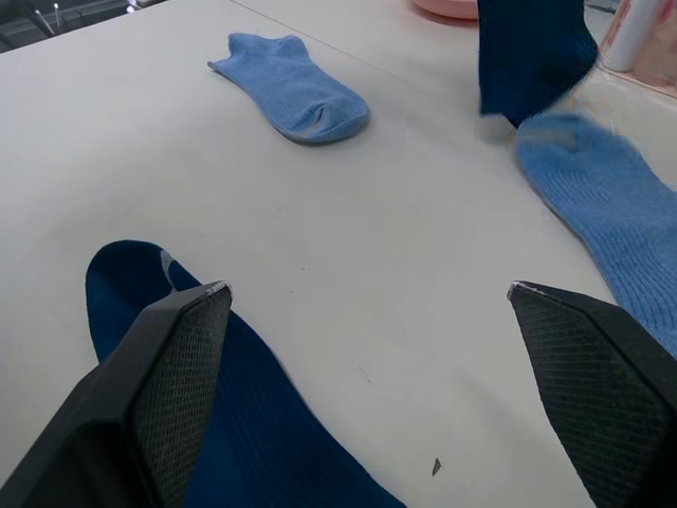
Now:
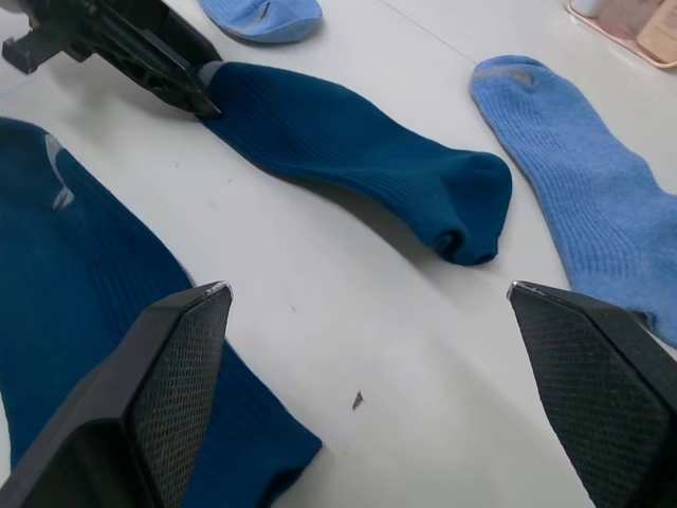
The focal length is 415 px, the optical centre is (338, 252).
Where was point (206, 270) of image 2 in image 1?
[291, 351]
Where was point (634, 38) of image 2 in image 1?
[673, 85]
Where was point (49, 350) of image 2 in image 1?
hidden
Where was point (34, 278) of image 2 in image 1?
hidden
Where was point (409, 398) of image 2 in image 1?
[486, 463]
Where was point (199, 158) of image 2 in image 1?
[276, 251]
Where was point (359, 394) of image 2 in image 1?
[437, 460]
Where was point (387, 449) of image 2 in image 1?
out of view
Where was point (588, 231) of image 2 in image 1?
[650, 284]
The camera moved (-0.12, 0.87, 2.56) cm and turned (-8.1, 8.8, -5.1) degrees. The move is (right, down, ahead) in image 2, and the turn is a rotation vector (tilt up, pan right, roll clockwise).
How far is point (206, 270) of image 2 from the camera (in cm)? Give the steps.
Match in image 1: (291, 351)
Lens distortion: small
Corrected for the turn = (291, 351) rotated by (8.1, -8.8, 5.1) degrees = (220, 285)
Disparity in y = 285 − 270 = 15 px
Pixels from centre = 285 − 252 = 33 px
Depth = (focal length × move down − pixels from centre × move ahead) ÷ disparity = (415 × 0.87 − 33 × 2.56) ÷ 15 = (361.05 − 84.48) ÷ 15 = 276.57 ÷ 15 = 18.4 cm
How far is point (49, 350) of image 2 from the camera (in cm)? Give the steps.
Match in image 1: hidden, so can't triangulate
Estimated depth ≈ 14.7 cm
